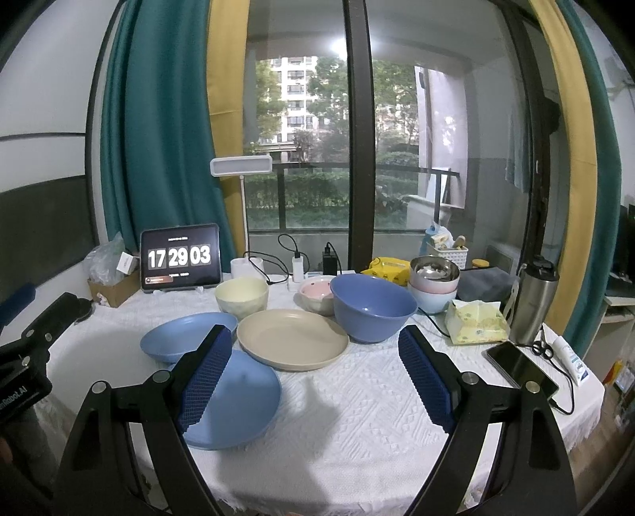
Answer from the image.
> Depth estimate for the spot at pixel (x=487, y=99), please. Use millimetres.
630 mm.
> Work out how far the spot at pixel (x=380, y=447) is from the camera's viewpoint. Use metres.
The camera is 0.224 m from the spot at pixel (x=380, y=447).
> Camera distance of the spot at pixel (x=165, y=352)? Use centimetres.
Its depth is about 36.7 cm.
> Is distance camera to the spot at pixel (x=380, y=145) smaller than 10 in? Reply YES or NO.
NO.
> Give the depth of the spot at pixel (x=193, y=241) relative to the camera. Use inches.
Looks like 25.1 in.
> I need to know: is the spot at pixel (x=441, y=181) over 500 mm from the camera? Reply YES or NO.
YES.
